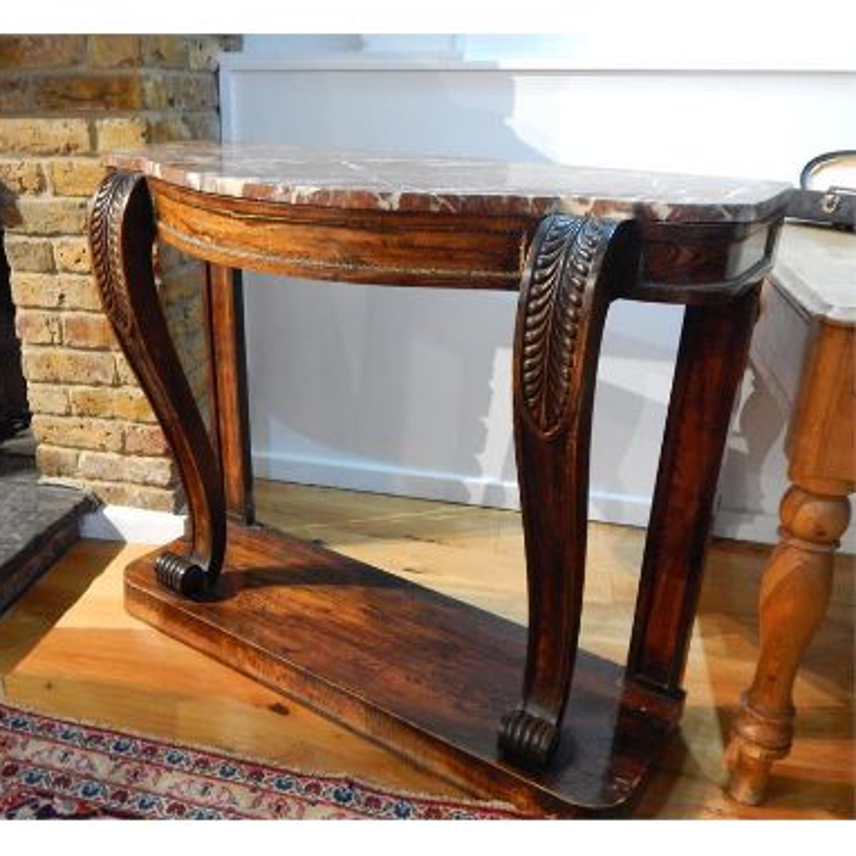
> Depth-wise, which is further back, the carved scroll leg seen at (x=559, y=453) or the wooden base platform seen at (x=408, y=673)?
The wooden base platform
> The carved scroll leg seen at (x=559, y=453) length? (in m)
About 0.68 m
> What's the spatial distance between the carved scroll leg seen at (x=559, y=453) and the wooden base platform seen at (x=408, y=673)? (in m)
About 0.57 m
